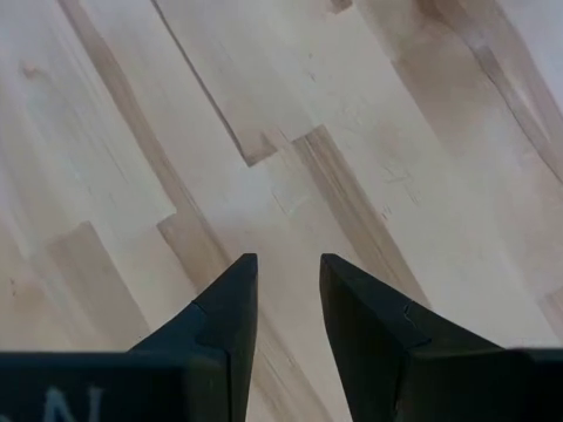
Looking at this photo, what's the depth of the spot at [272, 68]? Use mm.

195

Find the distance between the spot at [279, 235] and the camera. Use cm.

19.6

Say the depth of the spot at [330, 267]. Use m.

0.104

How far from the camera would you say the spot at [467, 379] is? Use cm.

4.9

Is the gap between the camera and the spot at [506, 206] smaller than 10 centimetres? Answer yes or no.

no

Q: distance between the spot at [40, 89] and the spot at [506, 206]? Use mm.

248

